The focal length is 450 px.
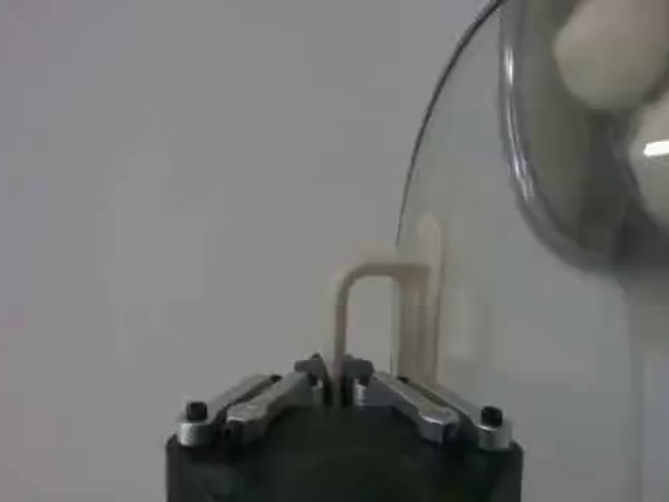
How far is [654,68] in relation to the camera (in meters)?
0.261

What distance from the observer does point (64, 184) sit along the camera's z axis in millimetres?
522

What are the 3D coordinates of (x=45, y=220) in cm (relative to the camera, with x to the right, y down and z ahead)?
(-35.4, -3.8, 52.9)

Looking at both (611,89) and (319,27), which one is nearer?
(611,89)

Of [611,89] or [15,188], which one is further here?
[15,188]

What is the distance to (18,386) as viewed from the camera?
0.547 metres

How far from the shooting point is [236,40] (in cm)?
49.8

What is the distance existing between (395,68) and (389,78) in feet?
0.041

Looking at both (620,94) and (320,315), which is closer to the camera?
(620,94)

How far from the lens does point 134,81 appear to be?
508 mm

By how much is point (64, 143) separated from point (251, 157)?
0.229 m

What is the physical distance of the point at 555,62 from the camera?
31.3cm

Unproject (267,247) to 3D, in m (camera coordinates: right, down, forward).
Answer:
(-0.078, -0.004, 0.520)

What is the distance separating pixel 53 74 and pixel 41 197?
5.78 inches

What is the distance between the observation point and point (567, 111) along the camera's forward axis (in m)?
0.310

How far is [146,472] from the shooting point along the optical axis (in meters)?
0.545

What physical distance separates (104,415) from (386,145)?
0.473 metres
